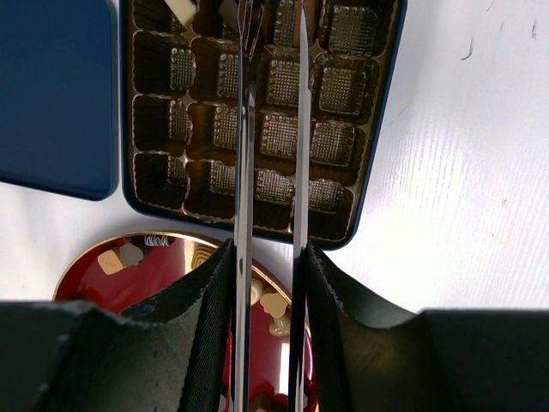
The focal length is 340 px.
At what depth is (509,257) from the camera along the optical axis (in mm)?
280

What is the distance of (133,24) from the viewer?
0.748 ft

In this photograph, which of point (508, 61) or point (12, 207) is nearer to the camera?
point (508, 61)

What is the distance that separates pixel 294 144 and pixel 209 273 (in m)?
0.196

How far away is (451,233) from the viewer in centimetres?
28.3

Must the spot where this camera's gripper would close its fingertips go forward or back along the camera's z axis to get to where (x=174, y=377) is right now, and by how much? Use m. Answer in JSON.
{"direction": "back", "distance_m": 0.091}

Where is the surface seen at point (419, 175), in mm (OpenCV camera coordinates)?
(118, -25, 273)

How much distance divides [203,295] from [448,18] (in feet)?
0.852

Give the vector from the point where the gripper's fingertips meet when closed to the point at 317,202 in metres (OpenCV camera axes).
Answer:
(0.039, -0.021, 0.142)

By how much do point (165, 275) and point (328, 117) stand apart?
0.731 ft

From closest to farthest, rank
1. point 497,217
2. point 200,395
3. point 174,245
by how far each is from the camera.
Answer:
point 200,395 < point 497,217 < point 174,245

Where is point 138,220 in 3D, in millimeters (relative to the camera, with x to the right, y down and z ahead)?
(-137, 14, 334)

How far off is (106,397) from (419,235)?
289 mm

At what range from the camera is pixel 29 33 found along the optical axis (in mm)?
296

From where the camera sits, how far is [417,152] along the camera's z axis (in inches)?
10.56

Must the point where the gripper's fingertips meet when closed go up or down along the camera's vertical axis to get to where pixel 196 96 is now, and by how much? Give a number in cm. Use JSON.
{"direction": "up", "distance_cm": 9.6}

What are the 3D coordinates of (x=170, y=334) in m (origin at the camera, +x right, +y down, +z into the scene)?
(-0.015, 0.018, 0.048)

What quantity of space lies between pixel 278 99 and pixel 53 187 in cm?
24.8

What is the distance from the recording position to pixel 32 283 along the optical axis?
387mm

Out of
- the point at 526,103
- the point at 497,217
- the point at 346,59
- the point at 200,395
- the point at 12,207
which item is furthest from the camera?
the point at 12,207

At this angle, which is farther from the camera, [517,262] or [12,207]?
[12,207]

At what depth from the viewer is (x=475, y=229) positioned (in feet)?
0.913

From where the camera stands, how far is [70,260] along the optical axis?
0.366 metres

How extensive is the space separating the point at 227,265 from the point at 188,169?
0.157 metres

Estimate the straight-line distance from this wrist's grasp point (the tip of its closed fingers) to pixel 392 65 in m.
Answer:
0.138

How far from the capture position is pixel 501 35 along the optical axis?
0.235m

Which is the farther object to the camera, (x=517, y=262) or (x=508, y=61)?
(x=517, y=262)
